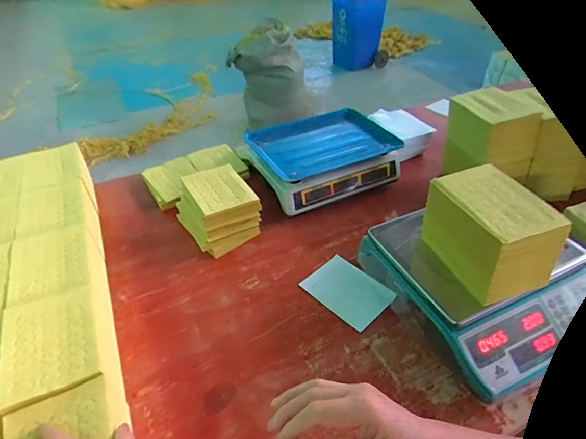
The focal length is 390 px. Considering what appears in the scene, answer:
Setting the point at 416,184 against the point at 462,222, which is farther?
the point at 416,184

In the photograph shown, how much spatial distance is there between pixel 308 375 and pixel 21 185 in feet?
2.235

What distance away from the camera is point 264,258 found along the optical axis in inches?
30.92

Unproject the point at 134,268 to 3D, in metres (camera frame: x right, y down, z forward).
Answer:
(-0.313, 0.096, 0.771)

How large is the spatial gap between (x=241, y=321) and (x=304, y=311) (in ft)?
0.365

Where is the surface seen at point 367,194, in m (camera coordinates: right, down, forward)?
(0.177, -0.060, 0.924)

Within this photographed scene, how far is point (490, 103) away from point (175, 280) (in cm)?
79.8

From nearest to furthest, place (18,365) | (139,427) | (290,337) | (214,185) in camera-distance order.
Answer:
(18,365)
(139,427)
(290,337)
(214,185)

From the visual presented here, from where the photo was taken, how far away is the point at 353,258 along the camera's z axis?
30.59 inches

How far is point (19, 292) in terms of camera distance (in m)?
0.585

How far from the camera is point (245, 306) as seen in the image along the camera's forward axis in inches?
27.51

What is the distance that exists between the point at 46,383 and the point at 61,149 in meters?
0.581

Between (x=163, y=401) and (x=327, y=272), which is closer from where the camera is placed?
(x=163, y=401)

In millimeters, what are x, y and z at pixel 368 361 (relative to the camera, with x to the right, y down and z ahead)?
(119, 223, 611)

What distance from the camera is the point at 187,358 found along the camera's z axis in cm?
63.0

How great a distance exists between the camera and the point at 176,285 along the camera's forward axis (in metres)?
0.743

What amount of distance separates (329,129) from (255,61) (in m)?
1.629

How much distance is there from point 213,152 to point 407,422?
850mm

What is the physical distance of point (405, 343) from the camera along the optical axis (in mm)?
636

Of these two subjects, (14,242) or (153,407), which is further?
(14,242)

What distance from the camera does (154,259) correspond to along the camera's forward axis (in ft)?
2.595

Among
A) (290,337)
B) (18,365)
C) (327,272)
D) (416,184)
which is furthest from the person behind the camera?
(416,184)

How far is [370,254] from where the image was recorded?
714mm
